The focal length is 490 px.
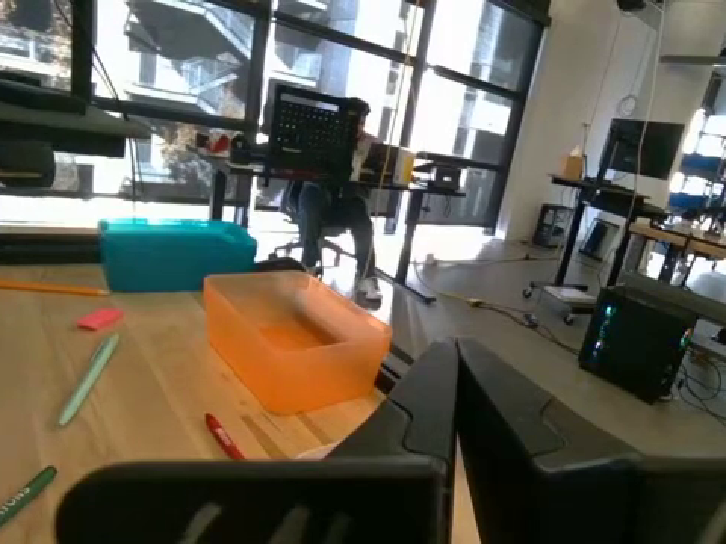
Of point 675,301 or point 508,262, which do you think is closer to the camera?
point 675,301

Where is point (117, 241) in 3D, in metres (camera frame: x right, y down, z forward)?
(-0.288, -0.037, 0.610)

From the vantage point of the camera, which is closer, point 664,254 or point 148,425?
point 148,425

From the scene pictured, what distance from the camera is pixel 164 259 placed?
0.639 meters

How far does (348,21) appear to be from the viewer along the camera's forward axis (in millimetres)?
3834

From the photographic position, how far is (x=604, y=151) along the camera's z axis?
3306 millimetres

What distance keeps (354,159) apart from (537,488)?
2835 millimetres

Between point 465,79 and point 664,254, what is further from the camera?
point 465,79

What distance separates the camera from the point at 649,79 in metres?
4.595

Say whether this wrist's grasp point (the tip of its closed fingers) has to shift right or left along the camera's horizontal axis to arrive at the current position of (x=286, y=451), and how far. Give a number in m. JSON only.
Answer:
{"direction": "left", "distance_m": 0.081}

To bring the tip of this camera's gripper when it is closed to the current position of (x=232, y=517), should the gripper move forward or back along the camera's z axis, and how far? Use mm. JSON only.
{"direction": "back", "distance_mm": 70}

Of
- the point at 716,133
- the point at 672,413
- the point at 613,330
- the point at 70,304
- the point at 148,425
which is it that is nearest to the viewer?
the point at 148,425

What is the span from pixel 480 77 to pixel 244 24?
7.299 feet

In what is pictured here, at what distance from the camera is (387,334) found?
19.05 inches

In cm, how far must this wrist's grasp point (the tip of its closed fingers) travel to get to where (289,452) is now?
31.8

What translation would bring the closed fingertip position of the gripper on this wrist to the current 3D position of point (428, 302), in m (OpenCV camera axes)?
(0.443, 0.197, 3.274)

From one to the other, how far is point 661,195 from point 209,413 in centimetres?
353.5

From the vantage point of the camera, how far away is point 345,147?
2645 millimetres

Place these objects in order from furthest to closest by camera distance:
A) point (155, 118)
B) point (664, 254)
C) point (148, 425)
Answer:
point (155, 118), point (664, 254), point (148, 425)

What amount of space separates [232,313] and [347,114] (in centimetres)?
223.3

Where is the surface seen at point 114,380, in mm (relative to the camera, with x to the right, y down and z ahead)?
(-215, 94, 449)

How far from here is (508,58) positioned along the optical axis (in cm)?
464.7

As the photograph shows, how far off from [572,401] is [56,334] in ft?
7.634

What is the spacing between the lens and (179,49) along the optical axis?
11.134ft

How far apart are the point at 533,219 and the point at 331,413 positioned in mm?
5494

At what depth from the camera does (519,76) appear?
188.42 inches

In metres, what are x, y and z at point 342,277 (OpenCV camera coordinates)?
(-0.134, 0.038, 3.567)
